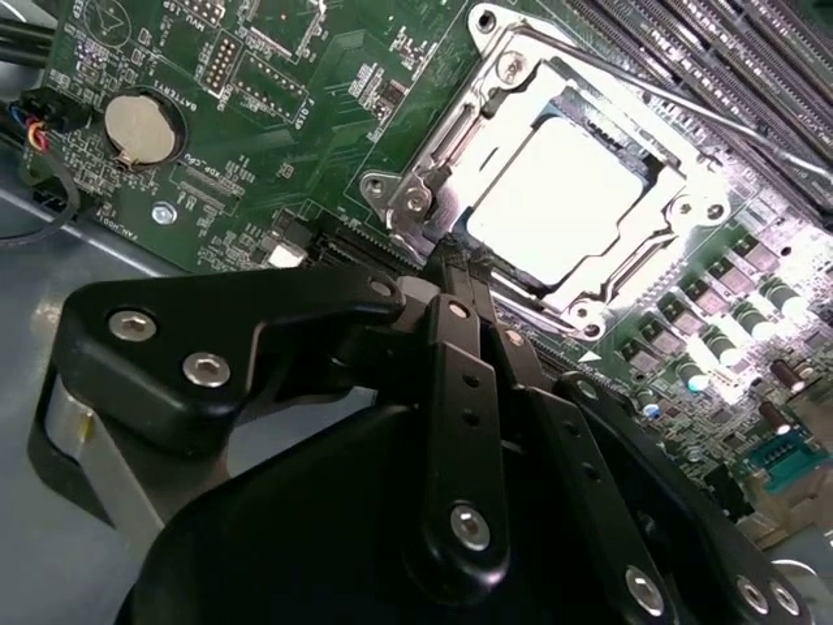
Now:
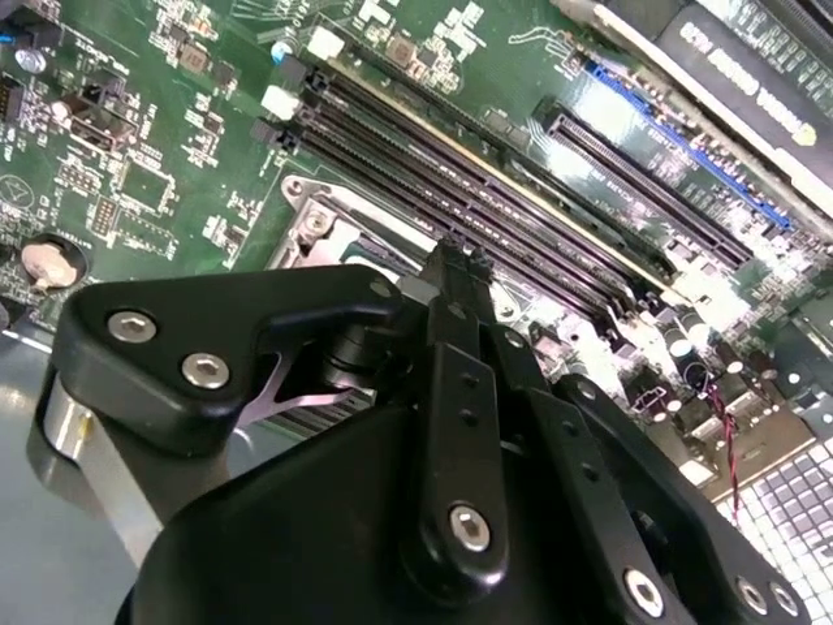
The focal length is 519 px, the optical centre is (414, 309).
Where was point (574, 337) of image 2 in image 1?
[786, 251]
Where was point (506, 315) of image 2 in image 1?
[714, 218]
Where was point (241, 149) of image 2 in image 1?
out of view
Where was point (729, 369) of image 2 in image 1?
out of view
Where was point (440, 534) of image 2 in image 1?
on the gripper
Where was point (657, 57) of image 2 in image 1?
out of view
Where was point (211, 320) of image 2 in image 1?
on the gripper
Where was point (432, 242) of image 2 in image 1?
[647, 107]
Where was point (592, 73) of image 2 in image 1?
out of view
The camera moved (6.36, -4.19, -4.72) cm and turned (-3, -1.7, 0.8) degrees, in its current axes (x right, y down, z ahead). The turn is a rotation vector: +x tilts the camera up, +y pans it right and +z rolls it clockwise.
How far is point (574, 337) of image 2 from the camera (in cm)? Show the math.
In image 1: (786, 251)
Lens distortion: small
With the camera's turn undone = (786, 251) rotated by (3, 1.7, -0.8) degrees = (812, 216)
Disparity in x = 812 - 574 = 238 px
Pixels from centre = 812 - 414 = 398 px
Depth = (focal length * move right - pixels from centre * move ahead) / disparity = (519 * 6.36 - 398 * (-4.72)) / 238 = (3300.84 - (-1878.56)) / 238 = 5179.4 / 238 = 21.8 cm
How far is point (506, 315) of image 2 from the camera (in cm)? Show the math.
In image 1: (714, 218)
Lens distortion: small
With the camera's turn undone = (714, 218) rotated by (3, 1.7, -0.8) degrees = (737, 183)
Disparity in x = 737 - 506 = 231 px
Pixels from centre = 737 - 414 = 323 px
Depth = (focal length * move right - pixels from centre * move ahead) / disparity = (519 * 6.36 - 323 * (-4.72)) / 231 = (3300.84 - (-1524.56)) / 231 = 4825.4 / 231 = 20.9 cm
